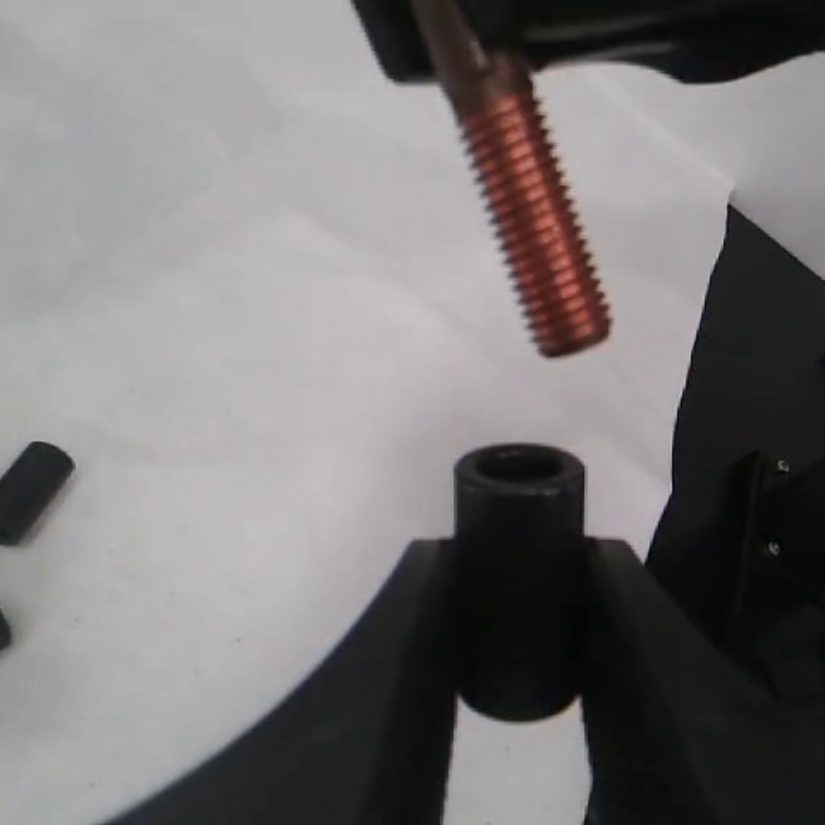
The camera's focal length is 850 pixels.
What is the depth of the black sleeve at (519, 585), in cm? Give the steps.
Real span ≈ 3.6 cm
Edges: (519, 444), (519, 721)
Span in the image = 721 - 444 = 277 px
Depth = focal length * real span / span in the image = 850 * 3.6 / 277 = 11.0 cm
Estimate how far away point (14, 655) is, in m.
0.28
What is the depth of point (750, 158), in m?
0.69
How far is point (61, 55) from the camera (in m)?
0.42
